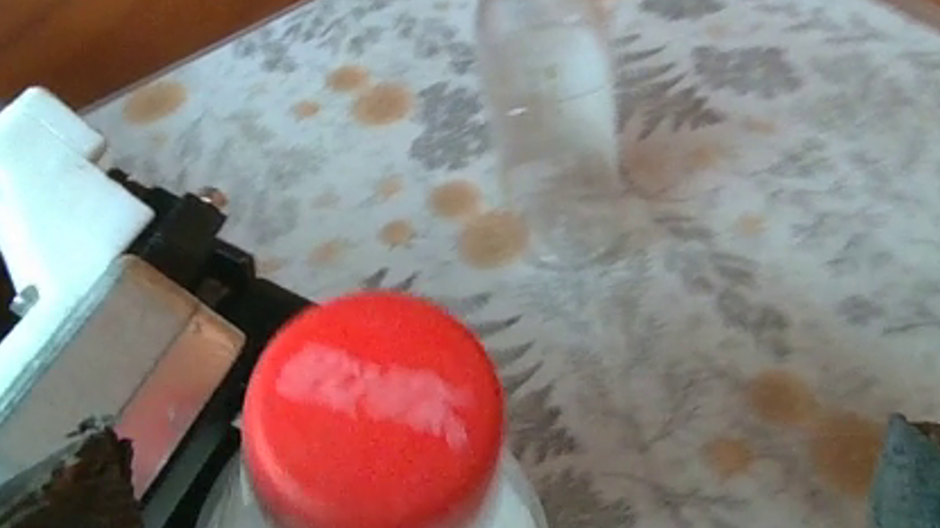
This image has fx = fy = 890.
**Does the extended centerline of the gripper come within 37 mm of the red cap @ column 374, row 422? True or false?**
true

